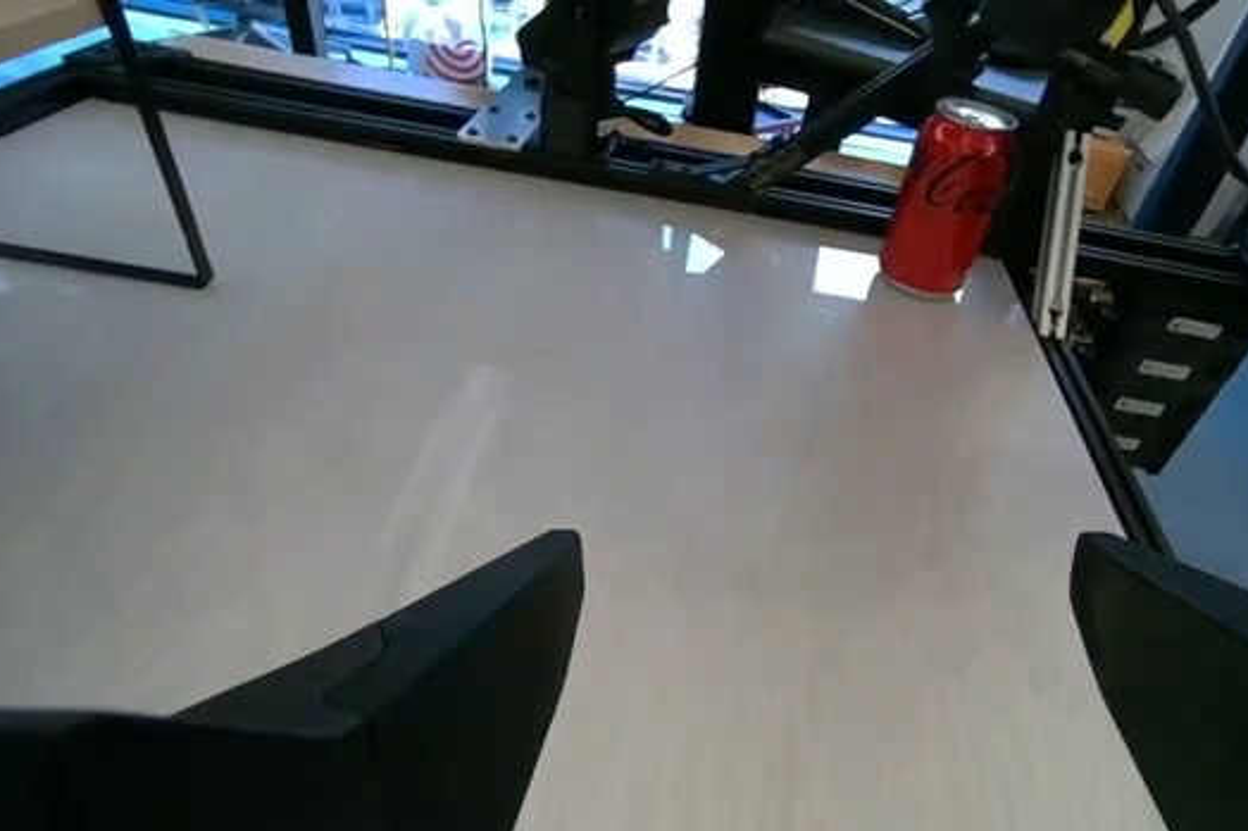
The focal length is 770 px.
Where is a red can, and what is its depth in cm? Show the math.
Pixel: (958, 165)
Endpoints: (915, 294), (982, 103)
Span in pixels = sqrt((982 - 915)^2 + (294 - 103)^2) = 202 px
Actual span: about 13.4 cm
Depth = focal length * actual span / span in pixels = 770 * 13.4 / 202 = 51.1 cm
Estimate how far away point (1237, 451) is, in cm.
206.2
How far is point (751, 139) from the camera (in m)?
0.735
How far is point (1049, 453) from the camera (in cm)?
44.8
